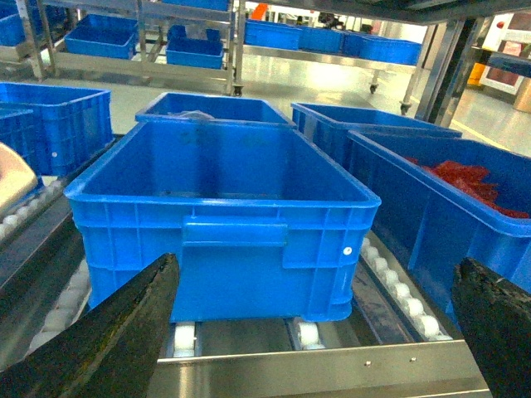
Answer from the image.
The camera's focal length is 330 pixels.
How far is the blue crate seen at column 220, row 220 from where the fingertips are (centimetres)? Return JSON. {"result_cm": 22.8}
